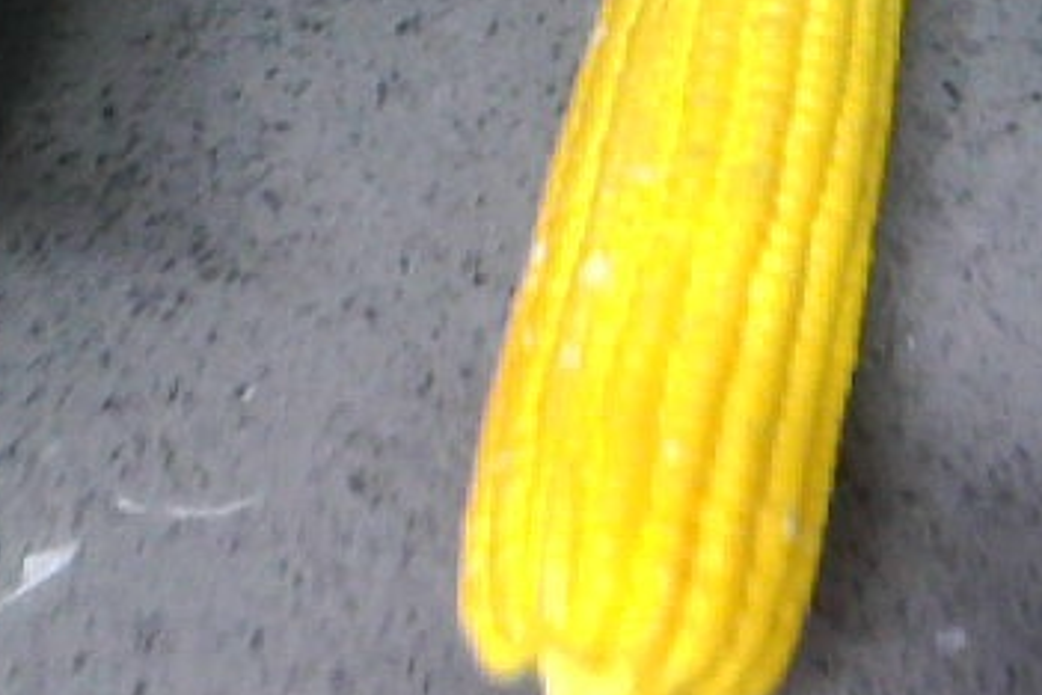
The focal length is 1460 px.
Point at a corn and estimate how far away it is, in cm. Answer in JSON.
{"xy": [645, 524], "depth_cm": 19.2}
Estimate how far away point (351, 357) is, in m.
0.243
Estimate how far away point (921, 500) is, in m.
0.239
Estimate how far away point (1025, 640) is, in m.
0.234
